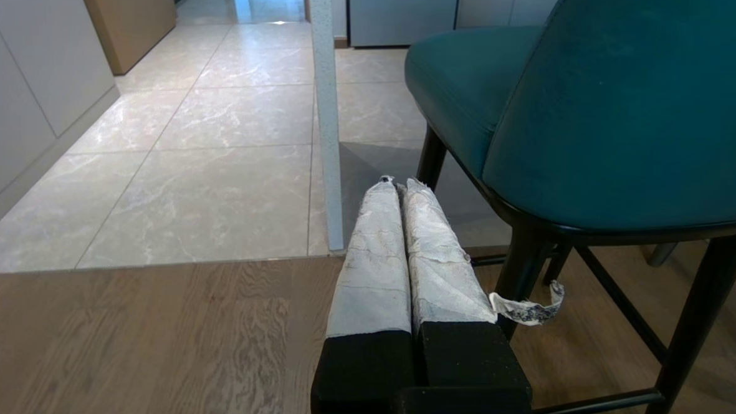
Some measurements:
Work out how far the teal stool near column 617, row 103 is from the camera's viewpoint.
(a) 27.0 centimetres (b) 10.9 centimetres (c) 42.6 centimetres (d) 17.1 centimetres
(a) 27.0 centimetres
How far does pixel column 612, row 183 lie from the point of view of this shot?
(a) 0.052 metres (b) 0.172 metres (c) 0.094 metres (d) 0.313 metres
(d) 0.313 metres
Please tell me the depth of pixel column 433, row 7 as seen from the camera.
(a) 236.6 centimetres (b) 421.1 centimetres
(a) 236.6 centimetres
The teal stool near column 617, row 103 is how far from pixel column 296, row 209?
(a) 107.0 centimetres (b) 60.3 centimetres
(a) 107.0 centimetres
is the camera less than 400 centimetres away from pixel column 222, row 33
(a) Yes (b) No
(a) Yes
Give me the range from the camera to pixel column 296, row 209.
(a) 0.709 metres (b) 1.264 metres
(b) 1.264 metres
